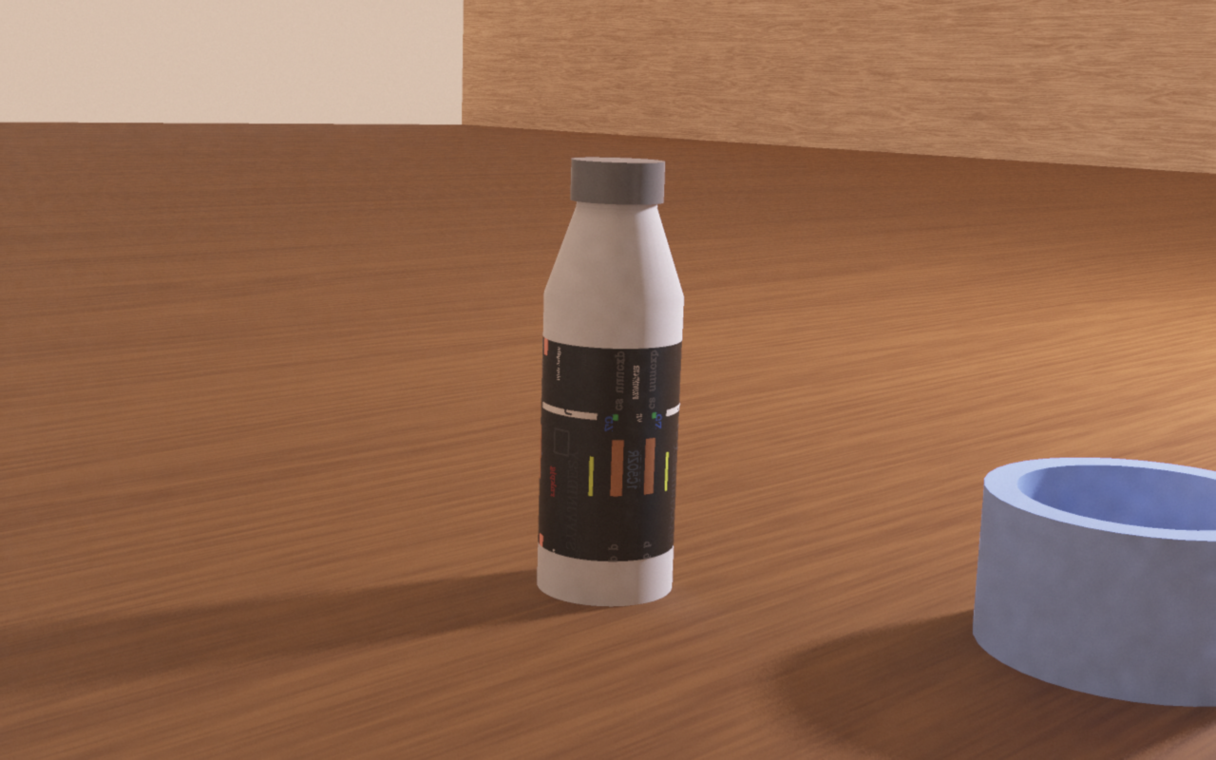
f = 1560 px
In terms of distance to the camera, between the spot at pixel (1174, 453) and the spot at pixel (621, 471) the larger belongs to the spot at pixel (1174, 453).
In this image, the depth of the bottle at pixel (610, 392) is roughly 0.488 m.
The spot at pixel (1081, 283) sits 1.415 m from the camera.
